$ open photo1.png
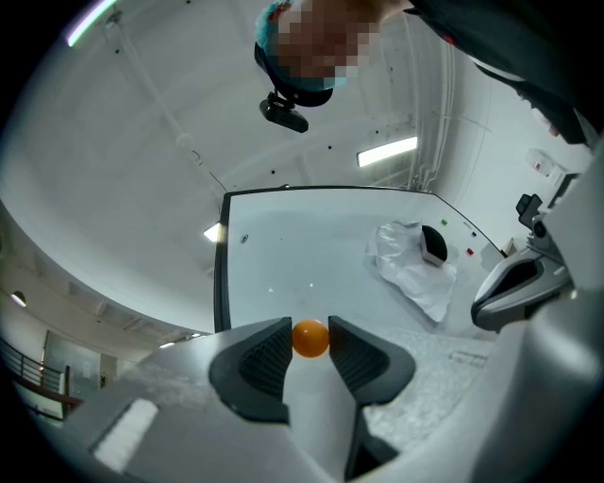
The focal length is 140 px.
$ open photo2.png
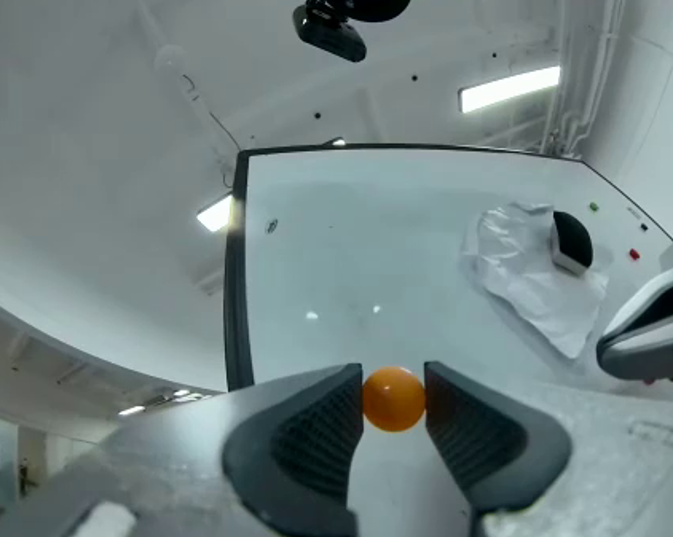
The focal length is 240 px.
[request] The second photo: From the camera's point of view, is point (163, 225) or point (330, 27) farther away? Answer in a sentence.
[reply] Point (163, 225) is the more distant one.
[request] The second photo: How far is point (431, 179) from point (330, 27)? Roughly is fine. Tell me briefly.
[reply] About 28 cm, straight-line.
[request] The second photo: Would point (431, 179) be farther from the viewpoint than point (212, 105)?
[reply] nope
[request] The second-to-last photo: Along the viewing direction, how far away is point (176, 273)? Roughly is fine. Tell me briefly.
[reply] Around 239 cm.
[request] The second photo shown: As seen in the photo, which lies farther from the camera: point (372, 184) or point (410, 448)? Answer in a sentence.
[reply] My answer is point (372, 184).
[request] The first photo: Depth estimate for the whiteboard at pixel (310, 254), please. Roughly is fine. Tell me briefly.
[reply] Estimated at 25 cm.
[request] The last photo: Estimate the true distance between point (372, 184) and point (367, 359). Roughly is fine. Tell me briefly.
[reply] 26 cm or so.
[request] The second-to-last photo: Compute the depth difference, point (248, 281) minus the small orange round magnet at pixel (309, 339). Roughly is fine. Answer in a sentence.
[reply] Point (248, 281) is 10 cm farther back.
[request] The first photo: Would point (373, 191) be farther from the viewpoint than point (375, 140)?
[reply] nope
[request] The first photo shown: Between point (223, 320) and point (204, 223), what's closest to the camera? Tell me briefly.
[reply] point (223, 320)
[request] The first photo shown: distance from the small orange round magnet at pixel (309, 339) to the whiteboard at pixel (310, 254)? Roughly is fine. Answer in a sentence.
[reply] That's roughly 16 cm.
